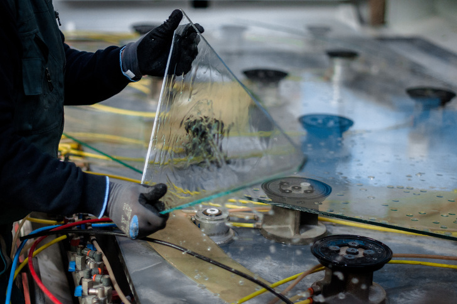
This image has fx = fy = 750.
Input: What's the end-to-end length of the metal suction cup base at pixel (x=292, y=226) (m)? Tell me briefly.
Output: 0.16 metres end to end.
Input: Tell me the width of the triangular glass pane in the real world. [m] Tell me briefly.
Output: roughly 0.40 metres
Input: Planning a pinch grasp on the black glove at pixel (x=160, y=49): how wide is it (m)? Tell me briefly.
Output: It measures about 0.12 metres.
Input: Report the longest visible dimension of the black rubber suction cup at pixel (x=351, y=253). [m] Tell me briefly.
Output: 0.17 metres, roughly.
